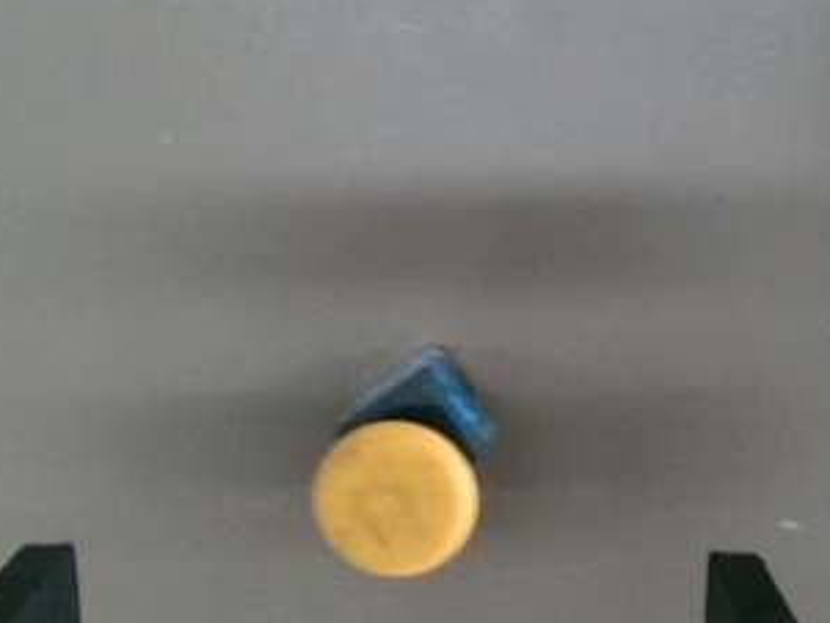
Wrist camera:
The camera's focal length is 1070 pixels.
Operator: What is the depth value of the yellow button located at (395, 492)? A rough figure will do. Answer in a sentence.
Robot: The yellow button located at (395, 492) has a depth from the camera of 254 millimeters.
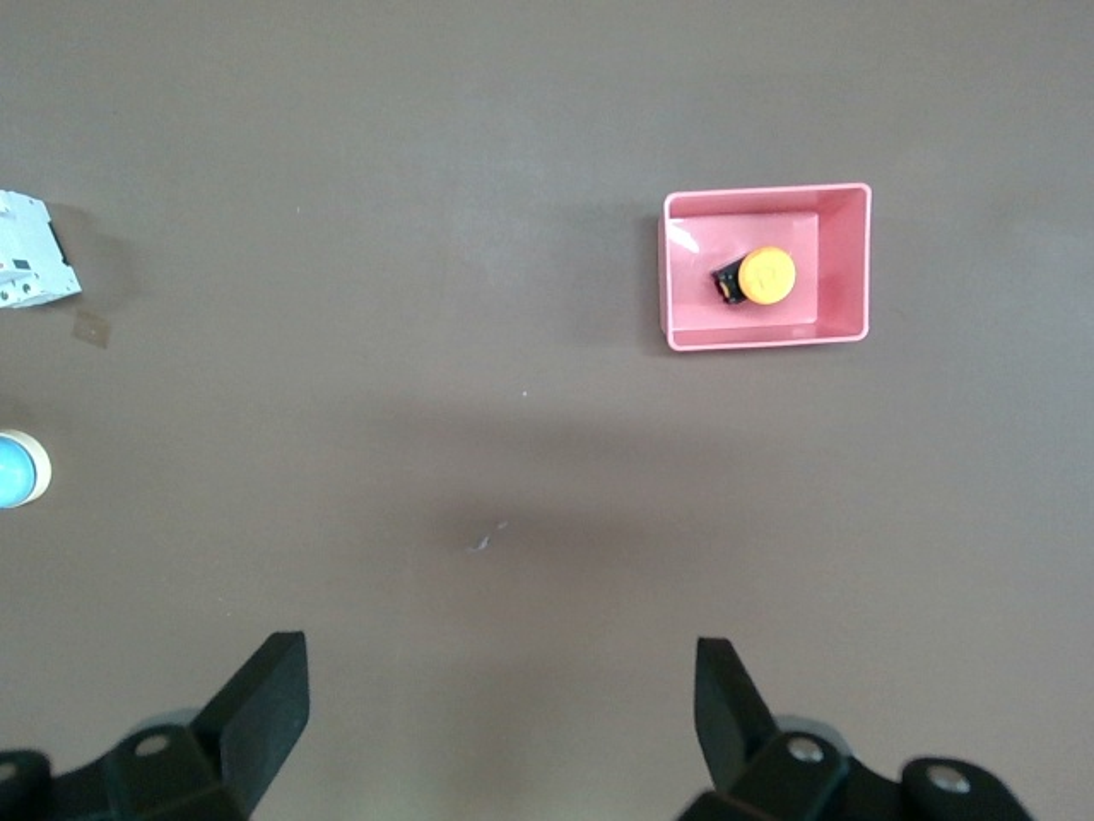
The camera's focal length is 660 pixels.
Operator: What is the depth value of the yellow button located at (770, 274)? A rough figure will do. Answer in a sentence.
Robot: The yellow button located at (770, 274) has a depth from the camera of 448 millimeters.
